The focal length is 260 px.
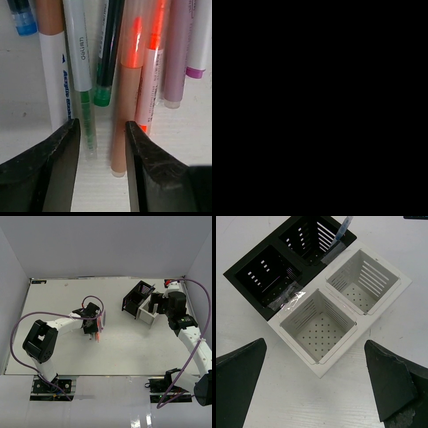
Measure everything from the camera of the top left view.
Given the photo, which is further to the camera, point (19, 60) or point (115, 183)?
point (115, 183)

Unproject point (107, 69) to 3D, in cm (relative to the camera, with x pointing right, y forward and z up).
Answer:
(0.1, 14.0, 2.0)

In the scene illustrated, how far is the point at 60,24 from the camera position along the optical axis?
4.98 inches

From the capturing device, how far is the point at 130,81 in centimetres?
14.4

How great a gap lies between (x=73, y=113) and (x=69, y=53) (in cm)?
3.7

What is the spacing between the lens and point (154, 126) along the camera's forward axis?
17.3cm

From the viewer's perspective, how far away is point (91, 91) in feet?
0.488

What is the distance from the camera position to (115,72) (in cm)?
14.8

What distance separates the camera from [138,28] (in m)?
0.131

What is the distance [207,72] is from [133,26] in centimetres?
5.9

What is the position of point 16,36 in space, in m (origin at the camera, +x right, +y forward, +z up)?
(-0.045, 0.132, 0.036)

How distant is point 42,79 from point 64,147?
5.5 cm

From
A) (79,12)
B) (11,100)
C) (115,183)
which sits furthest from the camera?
(115,183)

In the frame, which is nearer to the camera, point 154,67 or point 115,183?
point 154,67

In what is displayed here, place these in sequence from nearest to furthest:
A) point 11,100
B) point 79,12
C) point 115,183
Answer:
1. point 79,12
2. point 11,100
3. point 115,183

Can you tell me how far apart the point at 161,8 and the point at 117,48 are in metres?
0.030

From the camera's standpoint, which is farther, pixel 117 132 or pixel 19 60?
pixel 117 132

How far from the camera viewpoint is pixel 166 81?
150 millimetres

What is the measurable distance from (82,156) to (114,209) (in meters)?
0.062

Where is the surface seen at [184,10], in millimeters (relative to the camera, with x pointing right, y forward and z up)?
(40, 128, 48)

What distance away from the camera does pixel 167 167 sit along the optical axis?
0.262ft

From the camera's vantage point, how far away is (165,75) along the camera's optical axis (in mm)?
151

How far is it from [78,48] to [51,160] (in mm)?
65
